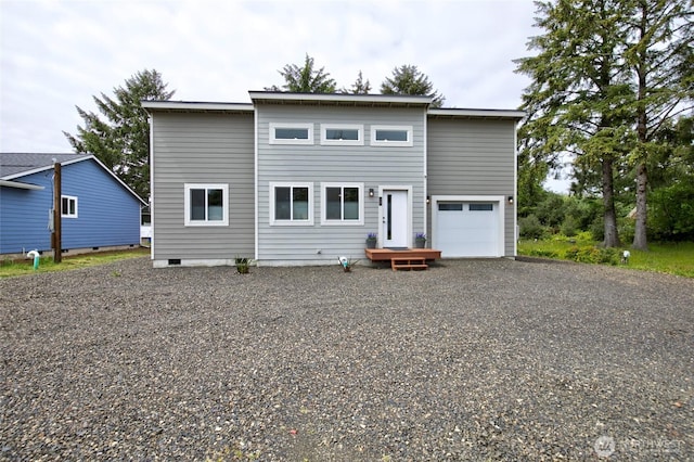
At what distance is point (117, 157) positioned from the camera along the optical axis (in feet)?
81.4

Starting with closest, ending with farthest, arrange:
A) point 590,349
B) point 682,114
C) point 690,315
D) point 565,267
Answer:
point 590,349, point 690,315, point 565,267, point 682,114

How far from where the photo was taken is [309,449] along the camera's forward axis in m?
1.84

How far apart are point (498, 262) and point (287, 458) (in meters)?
9.25

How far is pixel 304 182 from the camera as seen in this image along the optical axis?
9.32 metres

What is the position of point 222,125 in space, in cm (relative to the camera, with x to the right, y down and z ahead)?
(-373, -318, 941)

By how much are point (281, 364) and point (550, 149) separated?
14700mm

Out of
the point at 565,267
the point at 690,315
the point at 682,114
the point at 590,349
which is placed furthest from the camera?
the point at 682,114

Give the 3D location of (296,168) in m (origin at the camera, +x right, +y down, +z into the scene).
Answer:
(-1.50, -1.86, 9.32)

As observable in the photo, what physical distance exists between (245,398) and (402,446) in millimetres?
1215

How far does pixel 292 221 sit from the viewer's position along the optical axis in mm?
9336

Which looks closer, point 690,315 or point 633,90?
point 690,315

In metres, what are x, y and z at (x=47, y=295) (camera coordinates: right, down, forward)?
(-5.56, 1.20, 5.80)

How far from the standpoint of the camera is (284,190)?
30.6ft

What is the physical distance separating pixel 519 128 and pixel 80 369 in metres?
17.2

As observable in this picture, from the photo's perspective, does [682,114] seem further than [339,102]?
Yes

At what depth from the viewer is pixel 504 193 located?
10281 mm

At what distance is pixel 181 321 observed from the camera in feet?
14.2

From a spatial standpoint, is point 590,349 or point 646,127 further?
point 646,127

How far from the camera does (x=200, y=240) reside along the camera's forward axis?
9398 mm

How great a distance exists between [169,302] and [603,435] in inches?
228

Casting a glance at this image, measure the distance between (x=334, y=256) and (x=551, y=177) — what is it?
12.9 meters

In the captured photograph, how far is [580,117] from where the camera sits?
1320 cm
